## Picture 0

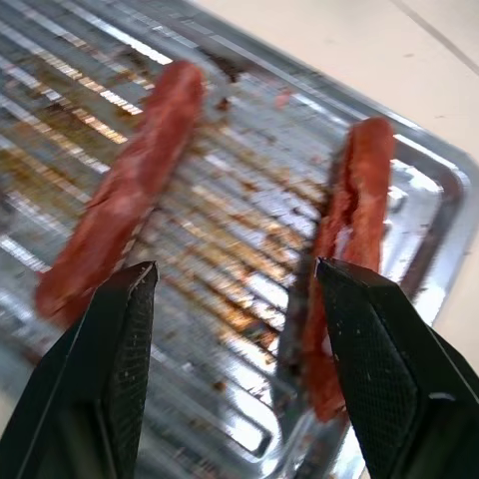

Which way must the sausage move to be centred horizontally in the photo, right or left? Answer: right
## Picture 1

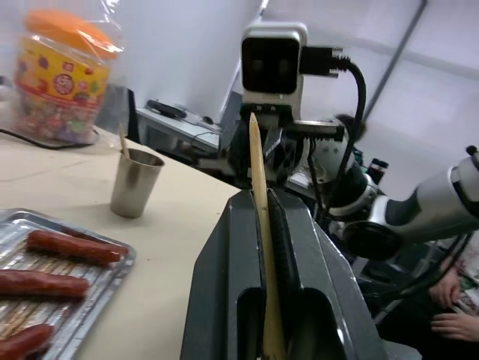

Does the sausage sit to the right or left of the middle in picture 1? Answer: left
